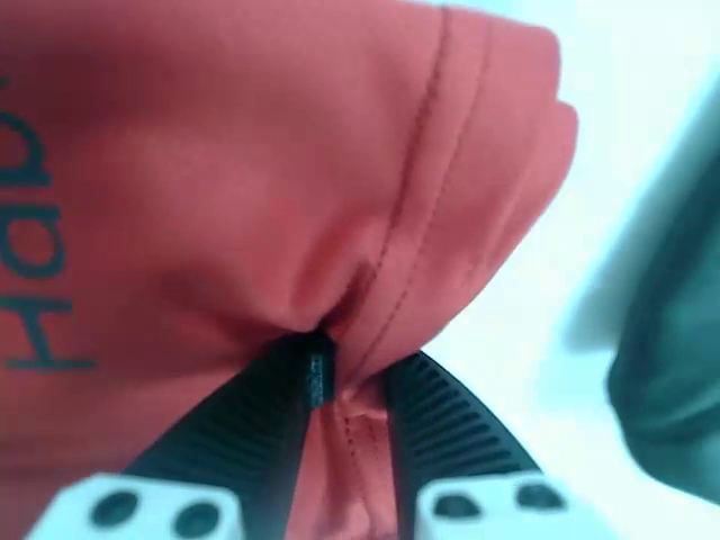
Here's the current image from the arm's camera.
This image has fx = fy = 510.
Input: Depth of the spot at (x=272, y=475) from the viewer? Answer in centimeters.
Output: 8.7 cm
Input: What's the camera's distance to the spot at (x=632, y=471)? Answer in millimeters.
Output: 154 mm
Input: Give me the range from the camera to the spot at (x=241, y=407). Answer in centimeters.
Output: 9.8 cm
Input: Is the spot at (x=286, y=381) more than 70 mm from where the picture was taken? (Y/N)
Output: Y
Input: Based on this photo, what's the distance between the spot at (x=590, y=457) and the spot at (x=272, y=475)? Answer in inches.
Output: 4.2 in
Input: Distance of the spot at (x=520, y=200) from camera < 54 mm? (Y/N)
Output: N
